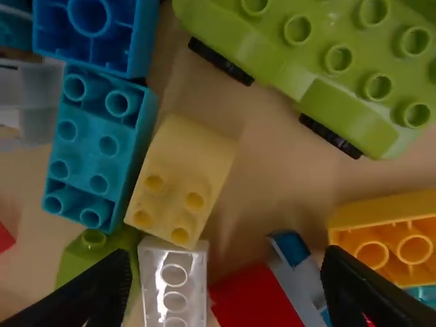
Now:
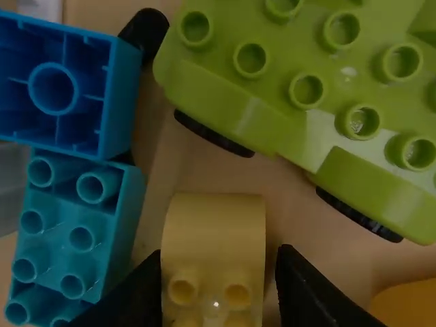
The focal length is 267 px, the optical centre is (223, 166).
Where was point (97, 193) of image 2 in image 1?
[122, 108]
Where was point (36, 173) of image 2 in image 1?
[70, 89]
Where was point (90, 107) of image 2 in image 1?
[118, 34]
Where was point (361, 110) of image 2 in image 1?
[339, 50]
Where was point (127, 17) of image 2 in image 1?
out of view
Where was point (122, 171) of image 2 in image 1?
[143, 92]
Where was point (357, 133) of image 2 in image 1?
[335, 68]
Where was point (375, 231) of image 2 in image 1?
[339, 146]
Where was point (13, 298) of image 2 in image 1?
[50, 192]
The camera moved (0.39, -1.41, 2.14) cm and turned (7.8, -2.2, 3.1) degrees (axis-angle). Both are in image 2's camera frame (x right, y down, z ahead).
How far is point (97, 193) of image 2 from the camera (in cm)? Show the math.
Same point in image 1: (122, 108)
Lens distortion: small
Without the rotation = (122, 108) rotated by (-7.8, 2.2, -3.1) degrees = (133, 151)
Shift in y = 151 − 193 = -42 px
Pixels from centre = 151 − 166 = -15 px
Depth = (focal length × move down − pixels from centre × move ahead) / shift = (267 × (-1.41) − (-15) × 2.14) / (-42) = (-376.47 − (-32.1)) / (-42) = -344.37 / (-42) = 8.2 cm
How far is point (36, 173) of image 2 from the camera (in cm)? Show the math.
Same point in image 1: (70, 89)
Lens distortion: small
Without the rotation = (70, 89) rotated by (-7.8, 2.2, -3.1) degrees = (84, 136)
Shift in x = 84 − 36 = 48 px
Pixels from centre = 84 − 223 = -139 px
Depth = (focal length × move right − pixels from centre × move ahead) / shift = (267 × 0.39 − (-139) × 2.14) / 48 = (104.13 − (-297.46)) / 48 = 401.59 / 48 = 8.4 cm
